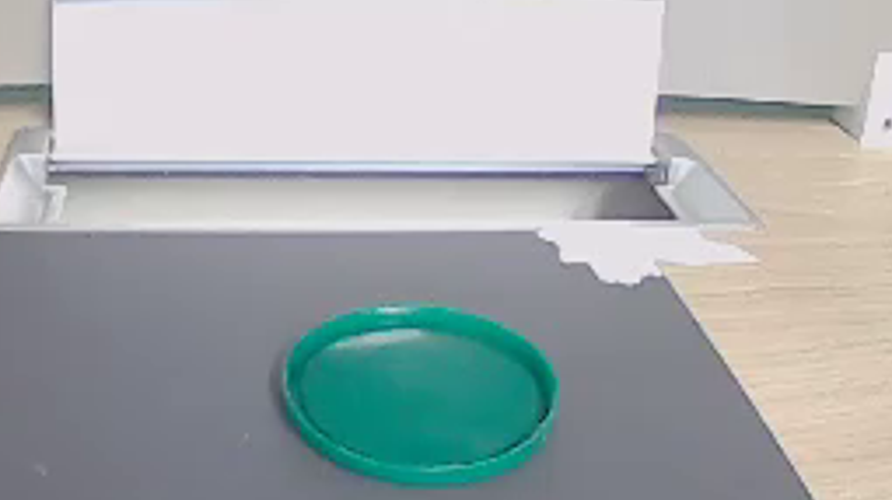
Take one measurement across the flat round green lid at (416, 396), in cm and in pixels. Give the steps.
True size ≈ 8.6 cm
Edges: (281, 396), (557, 396)
Size in the image = 557 − 281 = 276 px
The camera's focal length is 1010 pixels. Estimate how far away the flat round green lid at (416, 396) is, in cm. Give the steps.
Depth = focal length × true size / size in the image = 1010 × 8.6 / 276 = 31.5 cm
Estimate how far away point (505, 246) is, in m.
0.40
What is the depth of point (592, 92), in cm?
50.2
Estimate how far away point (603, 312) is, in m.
0.36
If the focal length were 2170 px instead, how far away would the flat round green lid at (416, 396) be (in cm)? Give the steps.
Depth = focal length × true size / size in the image = 2170 × 8.6 / 276 = 67.6 cm
